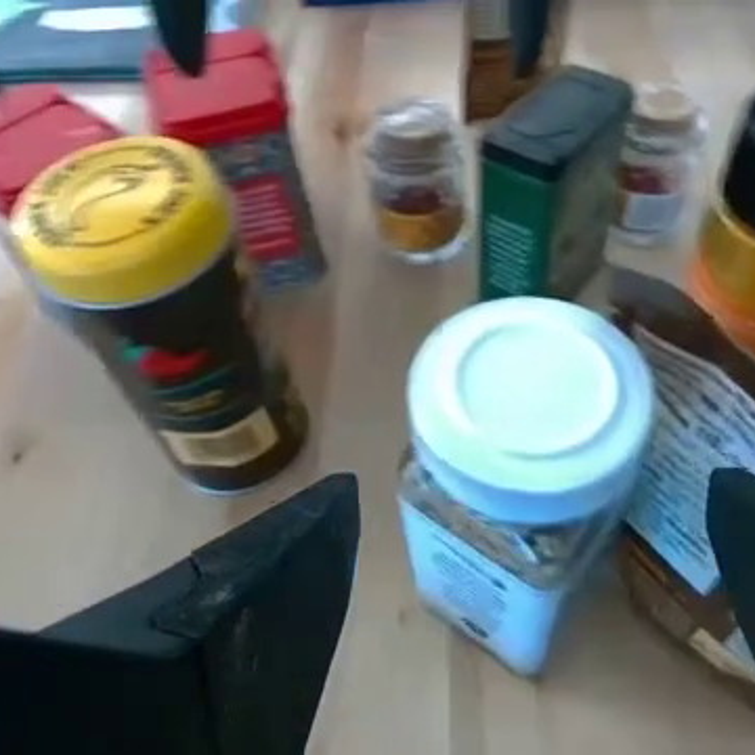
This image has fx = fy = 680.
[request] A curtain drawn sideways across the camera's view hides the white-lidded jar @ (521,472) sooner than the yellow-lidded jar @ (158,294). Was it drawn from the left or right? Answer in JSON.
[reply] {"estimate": "right"}
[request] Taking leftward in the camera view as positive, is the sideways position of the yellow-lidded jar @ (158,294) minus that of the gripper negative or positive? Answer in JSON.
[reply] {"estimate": "positive"}
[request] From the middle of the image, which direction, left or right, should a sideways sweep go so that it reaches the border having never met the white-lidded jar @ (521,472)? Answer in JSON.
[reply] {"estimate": "left"}
